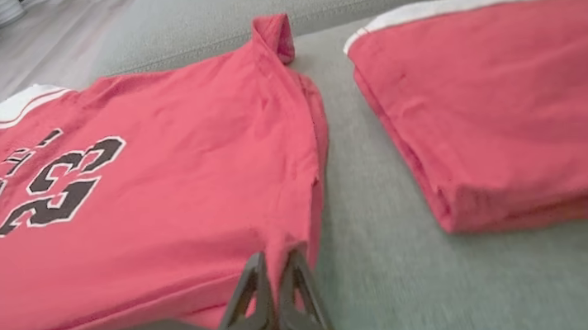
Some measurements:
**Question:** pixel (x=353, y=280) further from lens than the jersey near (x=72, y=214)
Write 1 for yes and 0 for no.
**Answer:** 0

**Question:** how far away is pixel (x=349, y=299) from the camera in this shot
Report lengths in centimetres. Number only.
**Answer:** 17

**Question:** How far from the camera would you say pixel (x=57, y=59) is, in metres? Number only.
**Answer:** 1.94

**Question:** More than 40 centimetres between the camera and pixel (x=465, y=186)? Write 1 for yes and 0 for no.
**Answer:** 0

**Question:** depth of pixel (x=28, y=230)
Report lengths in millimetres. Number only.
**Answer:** 224

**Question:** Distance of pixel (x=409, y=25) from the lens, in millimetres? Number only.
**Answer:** 248

